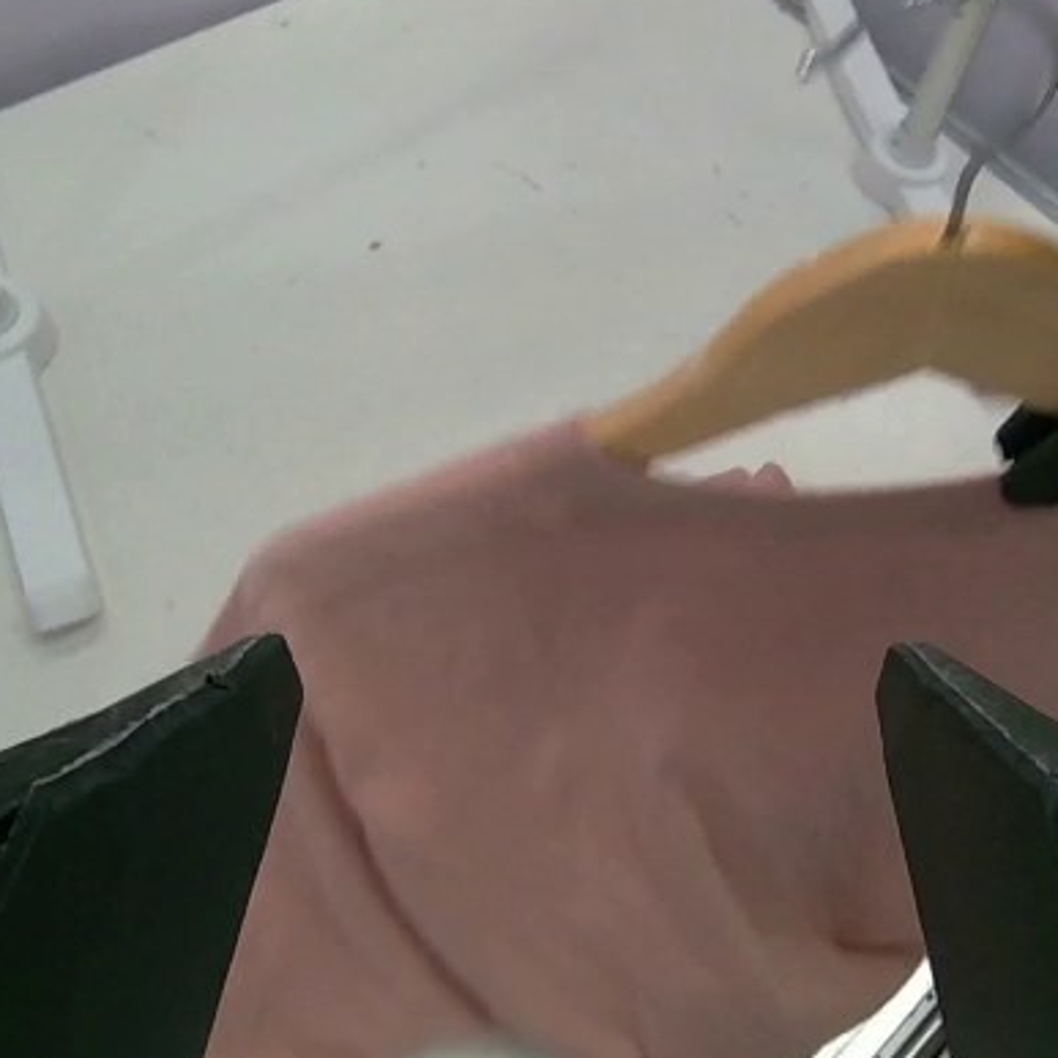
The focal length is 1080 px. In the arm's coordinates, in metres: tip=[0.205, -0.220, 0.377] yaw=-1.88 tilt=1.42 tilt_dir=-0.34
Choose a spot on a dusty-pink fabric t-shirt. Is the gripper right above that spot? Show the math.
Dusty-pink fabric t-shirt: at (583, 824)
Where the gripper would land: (475, 995)
Error right in the picture ≈ 0.034 m
Error up in the picture ≈ 0.054 m
Picture right, in the arm's axes = (cos(yaw), sin(yaw)) = (cos(-1.88), sin(-1.88)) = (-0.304, -0.953)
Picture up, in the arm's axes = (-sin(yaw), cos(yaw)) = (0.953, -0.304)
Move = error right · picture right + error up · picture up = 0.034 · (-0.304, -0.953) + 0.054 · (0.953, -0.304) = (0.041, -0.049) m
Goal = tip + move = (0.205, -0.220) + (0.041, -0.049) = (0.246, -0.269) m
Distance to move = √(0.041² + (-0.049)²) = 0.064 m
Lined up (within 0.02 m)? 0.064 ≥ 0.02, so no
